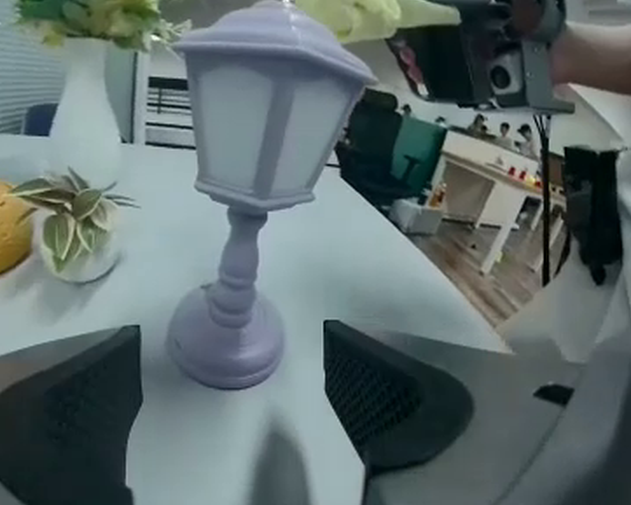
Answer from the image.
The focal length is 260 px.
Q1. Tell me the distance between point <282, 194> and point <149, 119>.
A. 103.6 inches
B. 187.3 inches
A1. A.

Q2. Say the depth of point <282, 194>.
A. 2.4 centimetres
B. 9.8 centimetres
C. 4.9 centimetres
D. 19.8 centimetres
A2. B.

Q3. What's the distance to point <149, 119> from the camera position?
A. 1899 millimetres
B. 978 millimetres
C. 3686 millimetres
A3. A.

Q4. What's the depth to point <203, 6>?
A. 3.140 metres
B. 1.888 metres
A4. B.

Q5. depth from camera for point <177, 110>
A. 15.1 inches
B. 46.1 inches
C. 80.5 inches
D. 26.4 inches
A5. C.

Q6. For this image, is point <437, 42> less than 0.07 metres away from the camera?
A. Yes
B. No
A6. B.

